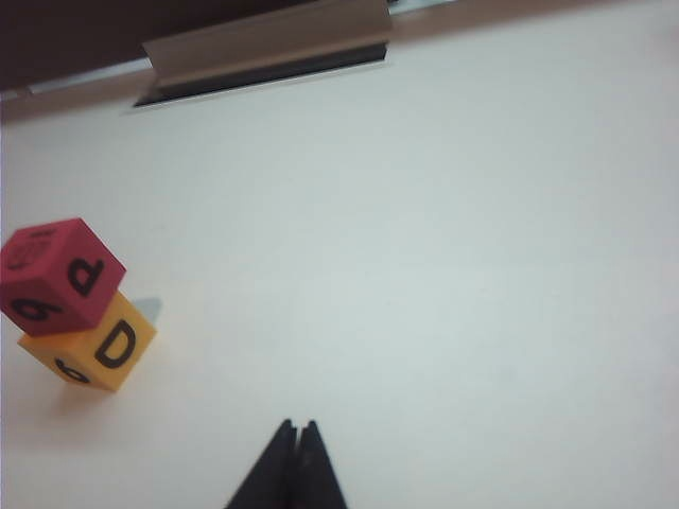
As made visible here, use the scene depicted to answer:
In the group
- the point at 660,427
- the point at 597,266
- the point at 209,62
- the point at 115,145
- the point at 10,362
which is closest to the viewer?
the point at 660,427

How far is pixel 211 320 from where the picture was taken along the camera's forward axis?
0.349 metres

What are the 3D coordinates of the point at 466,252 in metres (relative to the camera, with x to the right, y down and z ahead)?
(0.082, 0.000, 0.329)

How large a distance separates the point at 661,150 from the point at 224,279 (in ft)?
1.101

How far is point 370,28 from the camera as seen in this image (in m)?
0.635

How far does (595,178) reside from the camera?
0.344m

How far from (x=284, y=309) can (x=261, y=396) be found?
66 mm

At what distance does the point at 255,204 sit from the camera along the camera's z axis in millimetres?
438

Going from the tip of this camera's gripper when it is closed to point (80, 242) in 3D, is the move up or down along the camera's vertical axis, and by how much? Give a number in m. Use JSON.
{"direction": "up", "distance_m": 0.044}

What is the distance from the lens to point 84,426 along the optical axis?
314 millimetres

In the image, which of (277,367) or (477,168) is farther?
(477,168)

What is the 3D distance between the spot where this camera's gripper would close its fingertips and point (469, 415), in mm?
177

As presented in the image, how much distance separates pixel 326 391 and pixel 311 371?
0.72 inches

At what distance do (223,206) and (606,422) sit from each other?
34.8cm

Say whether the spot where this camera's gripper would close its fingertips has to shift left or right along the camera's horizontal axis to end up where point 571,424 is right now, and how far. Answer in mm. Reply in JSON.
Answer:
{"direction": "right", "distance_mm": 118}

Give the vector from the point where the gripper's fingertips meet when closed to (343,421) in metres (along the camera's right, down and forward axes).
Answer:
(0.008, 0.056, 0.171)

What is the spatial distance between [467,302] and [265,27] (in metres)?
0.529

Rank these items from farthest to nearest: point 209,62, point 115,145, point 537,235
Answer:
1. point 209,62
2. point 115,145
3. point 537,235

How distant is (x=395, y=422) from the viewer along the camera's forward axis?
25.8cm

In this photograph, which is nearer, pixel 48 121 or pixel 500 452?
pixel 500 452

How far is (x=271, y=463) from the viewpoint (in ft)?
0.272

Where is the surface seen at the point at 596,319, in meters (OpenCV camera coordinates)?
(0.139, 0.037, 0.268)

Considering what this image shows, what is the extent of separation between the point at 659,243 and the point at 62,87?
93.8 cm

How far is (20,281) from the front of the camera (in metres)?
0.271

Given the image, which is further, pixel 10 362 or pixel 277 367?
pixel 10 362

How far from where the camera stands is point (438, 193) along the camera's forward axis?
1.245 feet

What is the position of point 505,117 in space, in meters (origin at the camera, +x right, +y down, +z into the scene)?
(0.141, -0.120, 0.426)
